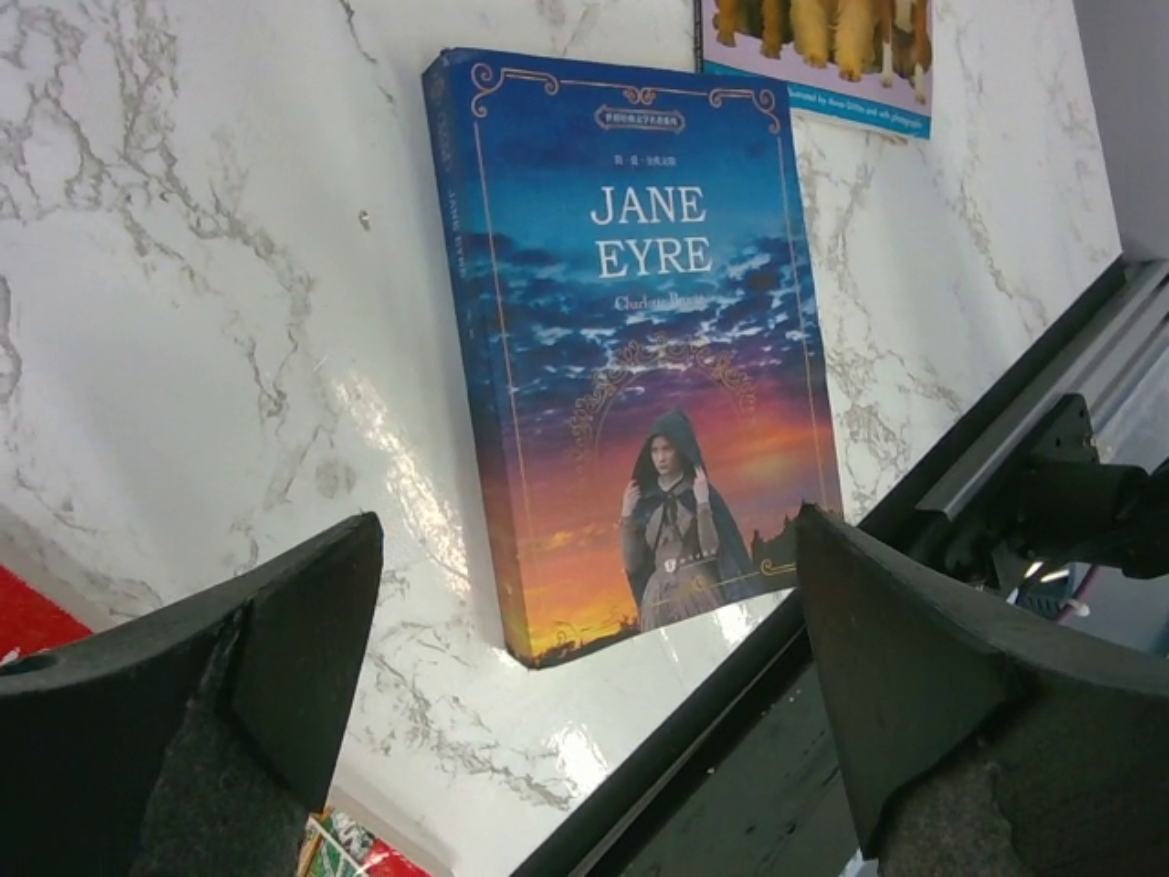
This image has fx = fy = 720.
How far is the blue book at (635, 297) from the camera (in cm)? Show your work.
Actual span ≈ 20.7 cm
Edges: (602, 65), (681, 618)
Apparent span = sqrt((681 - 602)^2 + (618 - 65)^2) = 559 px
Distance from the camera = focal length * actual span / apparent span = 720 * 20.7 / 559 = 26.7 cm
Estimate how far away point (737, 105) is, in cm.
28.3
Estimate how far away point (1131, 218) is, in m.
0.597
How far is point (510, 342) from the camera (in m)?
0.240
